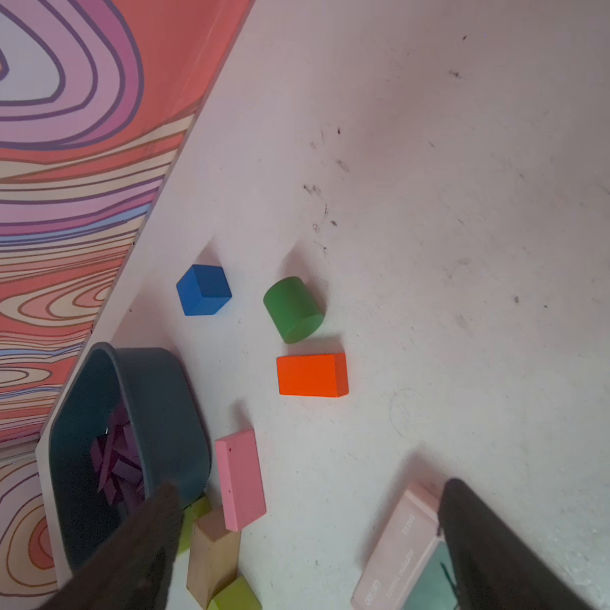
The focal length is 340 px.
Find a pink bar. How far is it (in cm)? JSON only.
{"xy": [236, 452], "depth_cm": 26.2}
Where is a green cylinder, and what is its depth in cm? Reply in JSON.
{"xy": [294, 310], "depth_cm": 21.6}
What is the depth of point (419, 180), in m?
0.191
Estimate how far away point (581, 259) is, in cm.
14.6
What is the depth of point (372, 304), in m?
0.210
